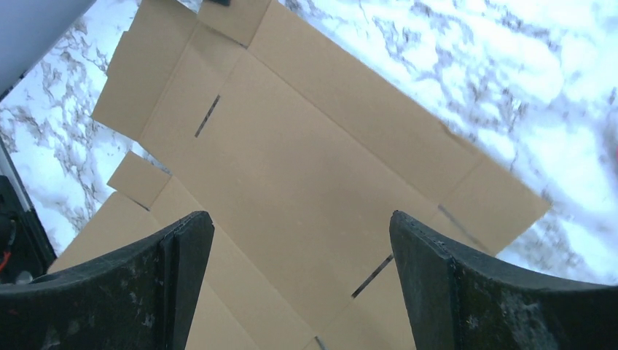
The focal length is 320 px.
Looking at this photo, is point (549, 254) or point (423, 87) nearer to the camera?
point (549, 254)

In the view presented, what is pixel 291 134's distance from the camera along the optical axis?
33.3cm

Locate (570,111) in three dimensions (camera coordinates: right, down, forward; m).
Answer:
(0.257, -0.065, 0.309)

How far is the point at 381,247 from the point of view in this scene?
304mm

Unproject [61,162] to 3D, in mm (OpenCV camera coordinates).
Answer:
(-385, -23, 483)

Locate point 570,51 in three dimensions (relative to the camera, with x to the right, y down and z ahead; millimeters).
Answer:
(266, -128, 319)

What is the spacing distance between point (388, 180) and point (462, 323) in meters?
0.226

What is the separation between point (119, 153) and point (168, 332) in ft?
1.407

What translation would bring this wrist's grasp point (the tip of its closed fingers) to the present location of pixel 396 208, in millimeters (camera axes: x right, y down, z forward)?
(86, 11, 149)

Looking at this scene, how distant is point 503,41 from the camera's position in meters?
0.339

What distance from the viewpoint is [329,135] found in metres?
0.317

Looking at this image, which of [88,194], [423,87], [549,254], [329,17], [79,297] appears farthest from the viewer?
[88,194]

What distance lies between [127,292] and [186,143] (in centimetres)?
32.9

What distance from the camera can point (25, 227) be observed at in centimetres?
46.8

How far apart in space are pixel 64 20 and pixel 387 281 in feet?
2.249

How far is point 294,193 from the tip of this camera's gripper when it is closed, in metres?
0.187

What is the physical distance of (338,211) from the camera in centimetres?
31.9

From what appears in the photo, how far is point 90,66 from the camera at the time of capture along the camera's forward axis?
506 millimetres

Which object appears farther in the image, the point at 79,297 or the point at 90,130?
the point at 90,130

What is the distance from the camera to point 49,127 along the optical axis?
19.88 inches

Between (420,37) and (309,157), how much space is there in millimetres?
195

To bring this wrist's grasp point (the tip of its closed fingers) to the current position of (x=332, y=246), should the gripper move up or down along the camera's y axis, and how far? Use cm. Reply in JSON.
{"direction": "down", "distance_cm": 5.1}

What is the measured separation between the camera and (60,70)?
1.721ft

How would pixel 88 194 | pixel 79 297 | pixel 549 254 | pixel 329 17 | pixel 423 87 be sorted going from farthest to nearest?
pixel 88 194 → pixel 329 17 → pixel 423 87 → pixel 549 254 → pixel 79 297

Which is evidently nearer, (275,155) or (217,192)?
(275,155)

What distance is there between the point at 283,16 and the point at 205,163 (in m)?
0.185

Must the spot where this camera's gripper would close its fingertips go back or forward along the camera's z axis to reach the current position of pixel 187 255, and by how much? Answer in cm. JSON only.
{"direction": "back", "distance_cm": 3.1}
